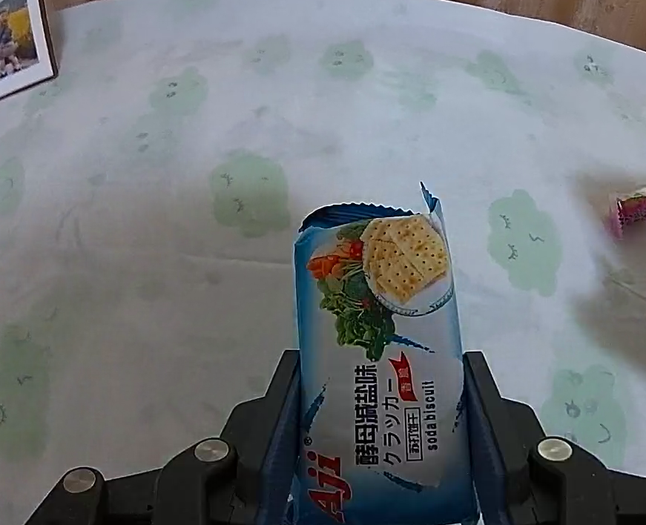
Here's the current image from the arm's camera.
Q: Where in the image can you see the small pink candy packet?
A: (644,208)
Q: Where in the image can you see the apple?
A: Not in frame.
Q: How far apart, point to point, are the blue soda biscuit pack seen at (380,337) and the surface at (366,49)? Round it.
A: 31 cm.
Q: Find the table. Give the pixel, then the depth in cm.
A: (90,262), 22 cm
